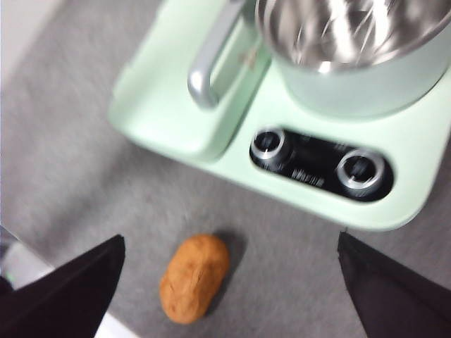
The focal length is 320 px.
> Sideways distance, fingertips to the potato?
1.3 in to the left.
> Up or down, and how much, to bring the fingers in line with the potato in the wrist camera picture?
5.4 in down.
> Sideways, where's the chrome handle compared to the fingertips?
1.1 in to the left.
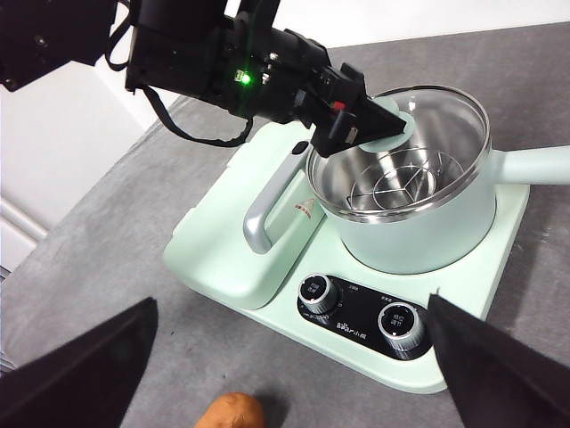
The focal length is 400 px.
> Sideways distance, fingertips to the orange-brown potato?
2.1 in to the left.
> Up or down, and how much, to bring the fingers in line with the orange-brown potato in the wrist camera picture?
9.0 in down.
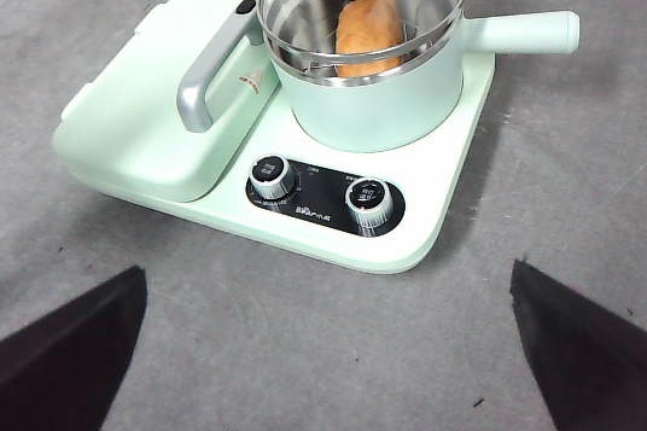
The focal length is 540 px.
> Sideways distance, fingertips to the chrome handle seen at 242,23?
2.9 in to the left.
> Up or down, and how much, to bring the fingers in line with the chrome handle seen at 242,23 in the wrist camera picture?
0.2 in up.
